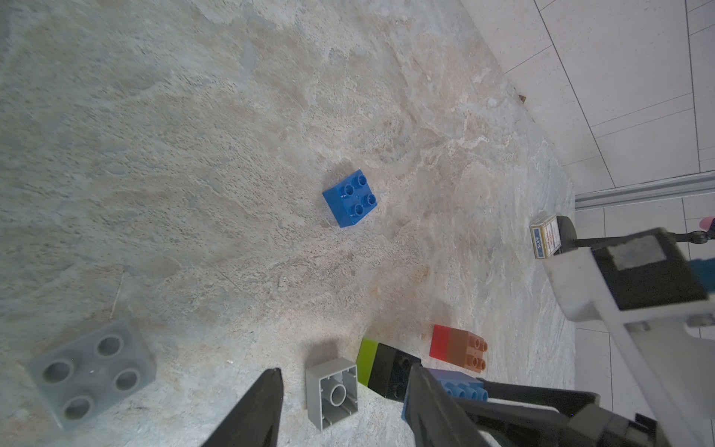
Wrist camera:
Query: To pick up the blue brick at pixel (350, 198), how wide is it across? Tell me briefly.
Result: The span of the blue brick at pixel (350, 198) from edge to edge is 0.036 m.
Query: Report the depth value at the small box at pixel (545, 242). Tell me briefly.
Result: From the lens, the small box at pixel (545, 242) is about 0.433 m away.
